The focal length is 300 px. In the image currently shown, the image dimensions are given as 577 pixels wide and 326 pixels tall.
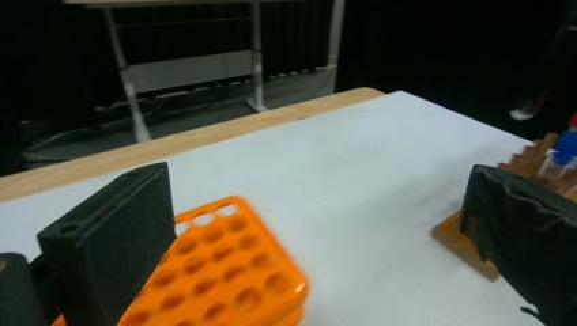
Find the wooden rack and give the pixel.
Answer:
(470, 238)

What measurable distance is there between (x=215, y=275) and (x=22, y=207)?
0.910ft

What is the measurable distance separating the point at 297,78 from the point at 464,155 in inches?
87.86

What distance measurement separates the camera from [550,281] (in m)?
0.063

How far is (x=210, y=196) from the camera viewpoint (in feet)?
1.178

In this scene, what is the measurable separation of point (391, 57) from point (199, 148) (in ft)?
3.631

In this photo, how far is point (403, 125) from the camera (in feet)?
1.728

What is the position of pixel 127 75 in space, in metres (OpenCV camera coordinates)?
(-0.827, -0.453, 1.503)

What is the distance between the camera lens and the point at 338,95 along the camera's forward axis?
27.07 inches

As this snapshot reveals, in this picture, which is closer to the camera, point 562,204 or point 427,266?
point 562,204

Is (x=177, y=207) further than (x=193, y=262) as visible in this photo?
Yes

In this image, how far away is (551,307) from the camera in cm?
6.3

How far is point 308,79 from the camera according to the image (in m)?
2.537

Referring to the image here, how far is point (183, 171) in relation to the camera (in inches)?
15.69

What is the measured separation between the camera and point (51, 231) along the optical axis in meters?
0.056

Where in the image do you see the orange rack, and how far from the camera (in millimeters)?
[218, 270], 220 millimeters

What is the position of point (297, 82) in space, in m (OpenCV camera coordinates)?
(0.072, -0.683, 2.472)

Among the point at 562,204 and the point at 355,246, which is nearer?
the point at 562,204

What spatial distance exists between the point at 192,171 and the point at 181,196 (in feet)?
0.165
